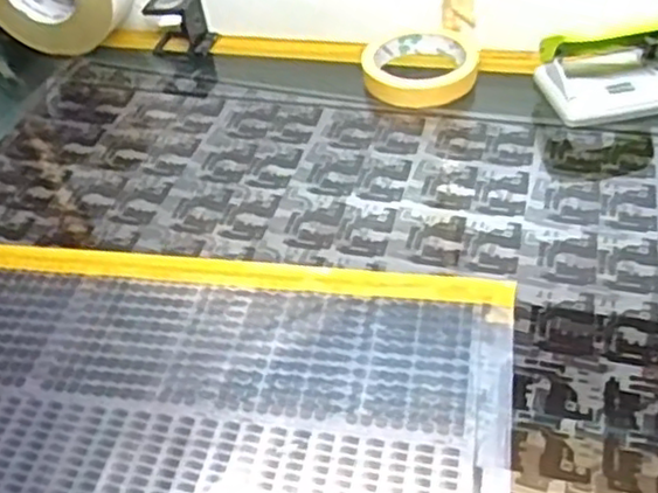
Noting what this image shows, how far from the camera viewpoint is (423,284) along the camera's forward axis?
0.512 meters

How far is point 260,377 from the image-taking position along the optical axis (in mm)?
466

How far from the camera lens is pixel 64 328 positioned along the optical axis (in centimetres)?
50.8

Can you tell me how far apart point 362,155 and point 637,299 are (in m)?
0.234

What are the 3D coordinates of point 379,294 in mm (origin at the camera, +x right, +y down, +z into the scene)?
(32, 31, 505)

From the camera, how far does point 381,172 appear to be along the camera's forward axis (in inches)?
23.73

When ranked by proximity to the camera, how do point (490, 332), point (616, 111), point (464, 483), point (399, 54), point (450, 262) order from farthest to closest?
point (399, 54), point (616, 111), point (450, 262), point (490, 332), point (464, 483)

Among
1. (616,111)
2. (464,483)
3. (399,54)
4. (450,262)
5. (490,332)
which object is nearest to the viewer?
(464,483)

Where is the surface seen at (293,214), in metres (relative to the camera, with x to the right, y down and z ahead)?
(-0.026, -0.023, 0.574)

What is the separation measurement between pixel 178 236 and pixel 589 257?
0.936ft

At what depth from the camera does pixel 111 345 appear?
0.495 meters

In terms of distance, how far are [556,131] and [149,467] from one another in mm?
402

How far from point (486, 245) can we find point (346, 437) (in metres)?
0.177

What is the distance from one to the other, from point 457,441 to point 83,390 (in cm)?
22.2

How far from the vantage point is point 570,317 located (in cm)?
48.3

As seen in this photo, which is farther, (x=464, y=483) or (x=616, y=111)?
(x=616, y=111)

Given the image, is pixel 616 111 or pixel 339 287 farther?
pixel 616 111

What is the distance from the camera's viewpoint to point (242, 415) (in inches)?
17.64

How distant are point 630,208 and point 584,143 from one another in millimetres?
82

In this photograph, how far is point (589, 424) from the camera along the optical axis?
1.402 feet

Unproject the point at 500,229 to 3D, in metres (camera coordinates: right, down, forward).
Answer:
(0.119, -0.012, 0.546)

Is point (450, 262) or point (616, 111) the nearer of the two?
point (450, 262)

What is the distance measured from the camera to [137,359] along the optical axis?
484 millimetres
